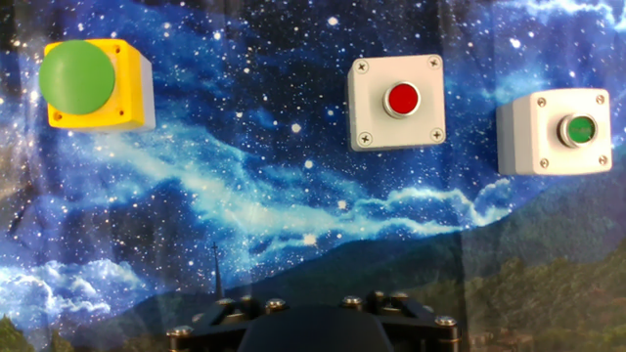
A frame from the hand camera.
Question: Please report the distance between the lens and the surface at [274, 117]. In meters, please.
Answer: 0.447m

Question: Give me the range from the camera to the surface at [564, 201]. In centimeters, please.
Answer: 45.6cm

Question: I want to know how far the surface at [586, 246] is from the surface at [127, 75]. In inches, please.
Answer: 18.7in

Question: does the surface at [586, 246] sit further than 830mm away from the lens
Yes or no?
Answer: no

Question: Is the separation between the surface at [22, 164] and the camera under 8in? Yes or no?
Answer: no

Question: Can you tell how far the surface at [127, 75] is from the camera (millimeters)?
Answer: 380mm

